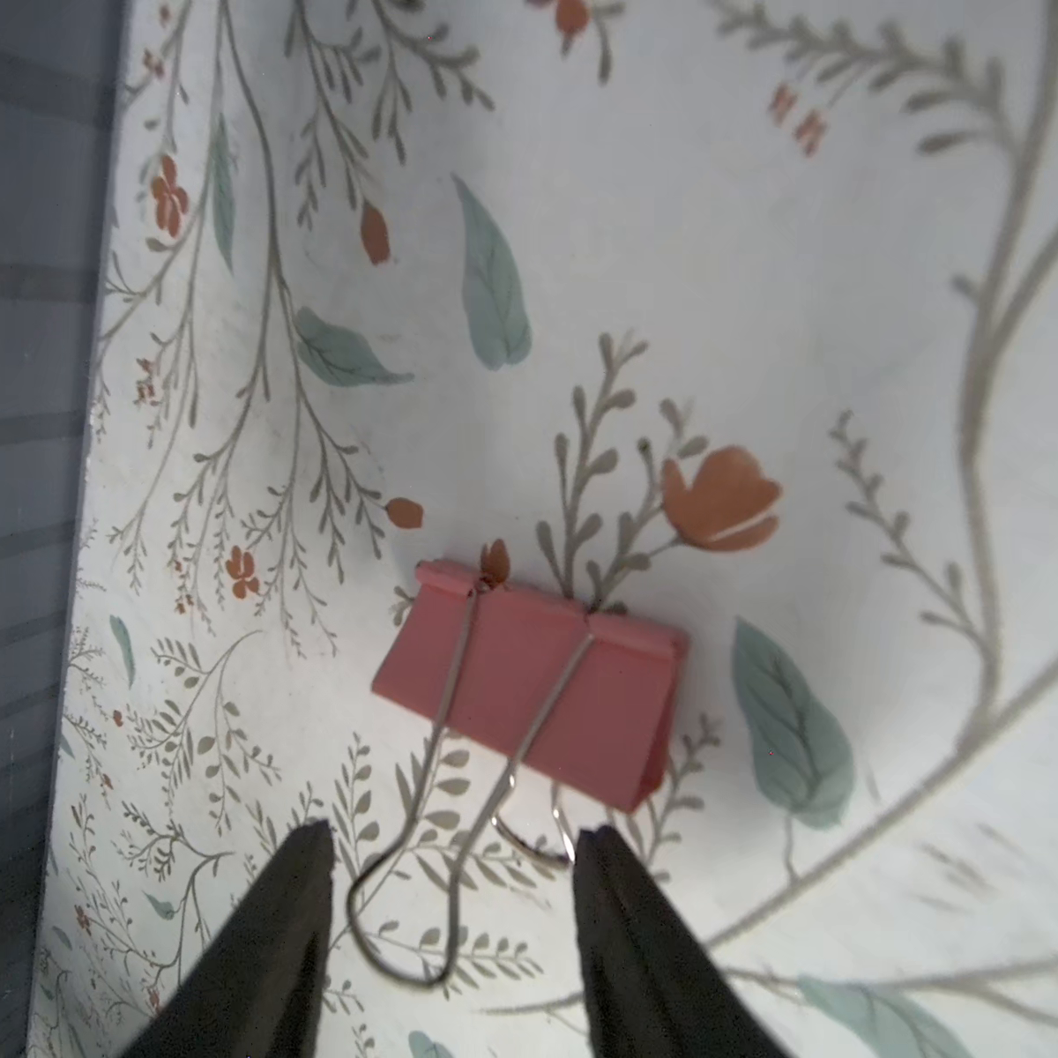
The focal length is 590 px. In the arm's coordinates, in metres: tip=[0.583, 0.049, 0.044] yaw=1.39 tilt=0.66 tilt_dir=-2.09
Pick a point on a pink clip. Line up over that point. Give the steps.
Pink clip: at (599, 747)
Where the gripper would land: (549, 762)
Error right in the picture ≈ 0.015 m
Error up in the picture ≈ 0.017 m
Picture right, in the arm's axes = (cos(yaw), sin(yaw)) = (cos(1.39), sin(1.39)) = (0.180, 0.984)
Picture up, in the arm's axes = (-sin(yaw), cos(yaw)) = (-0.984, 0.180)
Move = error right * picture right + error up * picture up = 0.015 * (0.180, 0.984) + 0.017 * (-0.984, 0.180) = (-0.014, 0.018) m
New position = tip + move = (0.583, 0.049) + (-0.014, 0.018) = (0.569, 0.067) m
Length of the move = sqrt((-0.014)^2 + 0.018^2) = 0.023 m
Already lined up (within 0.02 m)? 0.023 >= 0.02, so no
